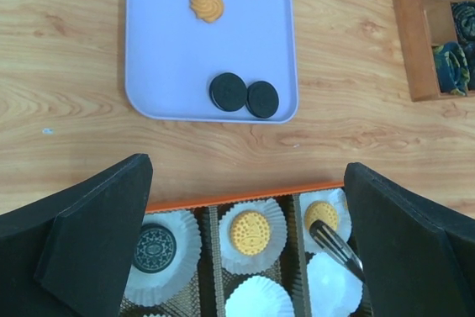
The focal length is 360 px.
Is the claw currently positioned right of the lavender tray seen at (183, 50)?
yes

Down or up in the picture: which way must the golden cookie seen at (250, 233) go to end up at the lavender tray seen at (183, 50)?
up

